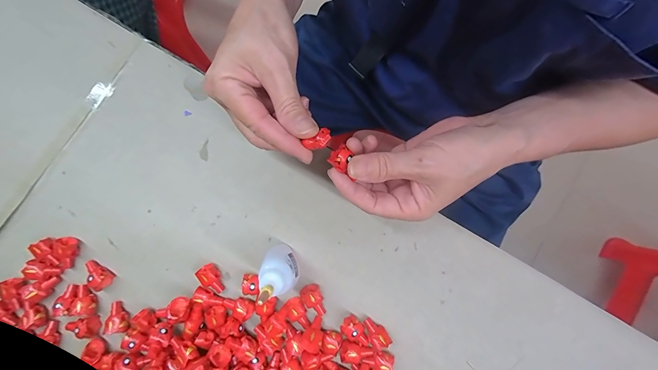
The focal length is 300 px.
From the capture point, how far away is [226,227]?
0.881ft

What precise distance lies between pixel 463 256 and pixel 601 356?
5.27 inches

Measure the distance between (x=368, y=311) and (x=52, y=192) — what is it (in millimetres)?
300

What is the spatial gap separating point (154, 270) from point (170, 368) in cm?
8.0

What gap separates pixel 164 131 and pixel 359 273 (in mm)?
219

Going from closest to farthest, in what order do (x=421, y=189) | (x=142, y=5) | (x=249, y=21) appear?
(x=249, y=21) < (x=421, y=189) < (x=142, y=5)

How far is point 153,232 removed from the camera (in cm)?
26.8

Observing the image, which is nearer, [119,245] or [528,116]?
[528,116]

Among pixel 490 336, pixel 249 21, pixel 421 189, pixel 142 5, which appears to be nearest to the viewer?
pixel 249 21

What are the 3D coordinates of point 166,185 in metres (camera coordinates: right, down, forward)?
(-0.147, 0.000, 0.275)

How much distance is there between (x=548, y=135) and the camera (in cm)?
22.8

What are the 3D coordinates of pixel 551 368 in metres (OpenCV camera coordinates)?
(0.183, 0.151, 0.251)

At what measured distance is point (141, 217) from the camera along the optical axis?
0.887ft

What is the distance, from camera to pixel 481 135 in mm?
211

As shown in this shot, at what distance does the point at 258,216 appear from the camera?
26.9 cm

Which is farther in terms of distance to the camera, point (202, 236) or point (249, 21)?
point (202, 236)

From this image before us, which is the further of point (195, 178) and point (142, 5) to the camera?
point (142, 5)

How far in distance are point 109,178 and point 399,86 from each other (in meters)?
0.32

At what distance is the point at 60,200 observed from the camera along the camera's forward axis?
0.895ft

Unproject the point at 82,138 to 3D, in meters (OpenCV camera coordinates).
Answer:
(-0.227, -0.043, 0.280)

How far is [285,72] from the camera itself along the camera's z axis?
20.0 centimetres

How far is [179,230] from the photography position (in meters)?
0.27

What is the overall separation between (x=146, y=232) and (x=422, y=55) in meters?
0.31
